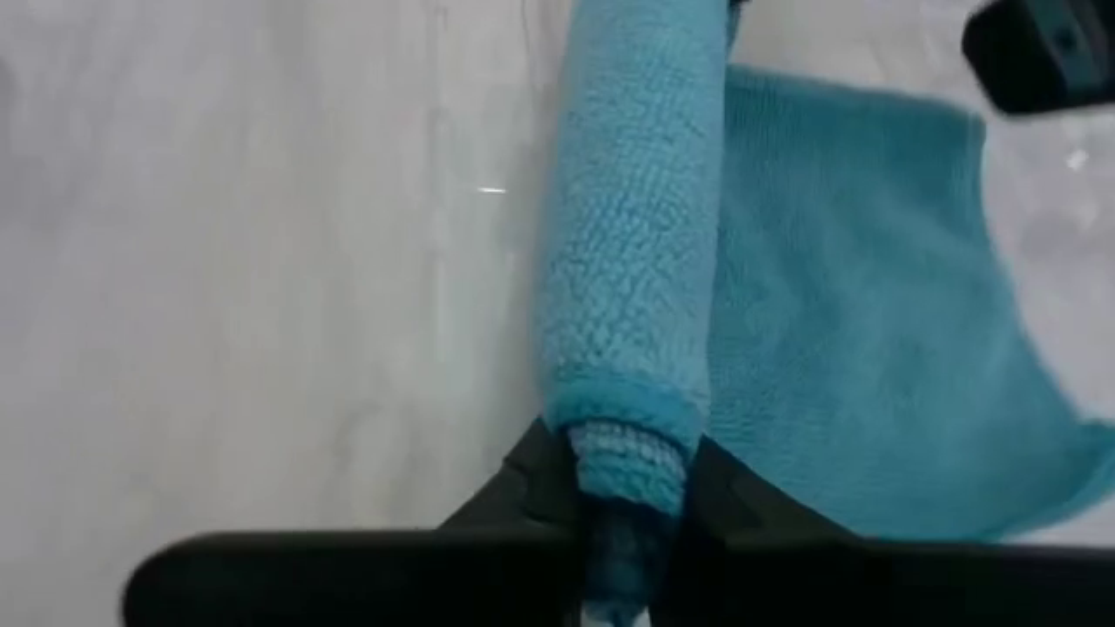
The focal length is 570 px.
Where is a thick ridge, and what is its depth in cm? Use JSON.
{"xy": [636, 227], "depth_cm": 8.7}
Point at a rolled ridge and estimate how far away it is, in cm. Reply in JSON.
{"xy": [622, 457], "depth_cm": 7.0}
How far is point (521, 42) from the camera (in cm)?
18.3
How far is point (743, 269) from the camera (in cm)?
15.7
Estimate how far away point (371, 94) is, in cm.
16.0
